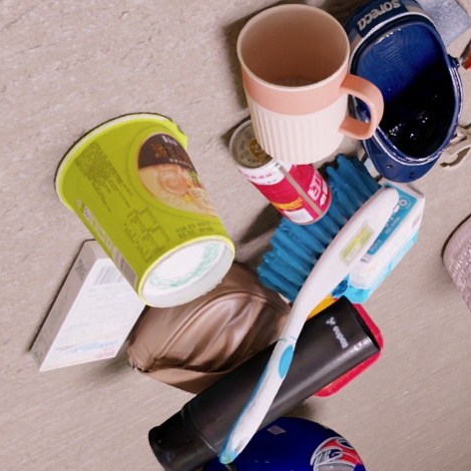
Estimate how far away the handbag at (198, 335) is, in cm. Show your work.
Opposite edges: (140, 373), (266, 288)
Actual size ≈ 16.2 cm
Size in pixels = sqrt((266 - 140)^2 + (373 - 288)^2) = 152 px
Focal length ≈ 920 px
Depth = focal length * actual size / size in pixels = 920 * 16.2 / 152 = 98.1 cm
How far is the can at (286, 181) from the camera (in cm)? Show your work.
Opposite edges: (235, 129), (322, 217)
Actual size ≈ 11.3 cm
Size in pixels = sqrt((322 - 235)^2 + (217 - 129)^2) = 124 px
Depth = focal length * actual size / size in pixels = 920 * 11.3 / 124 = 83.8 cm
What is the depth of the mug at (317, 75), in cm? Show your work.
Opposite edges: (264, 9), (334, 153)
Actual size ≈ 12.7 cm
Size in pixels = sqrt((334 - 264)^2 + (153 - 9)^2) = 160 px
Depth = focal length * actual size / size in pixels = 920 * 12.7 / 160 = 73.0 cm
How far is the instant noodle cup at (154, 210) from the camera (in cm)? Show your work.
Opposite edges: (91, 129), (216, 286)
Actual size ≈ 15.7 cm
Size in pixels = sqrt((216 - 91)^2 + (286 - 129)^2) = 201 px
Depth = focal length * actual size / size in pixels = 920 * 15.7 / 201 = 71.9 cm
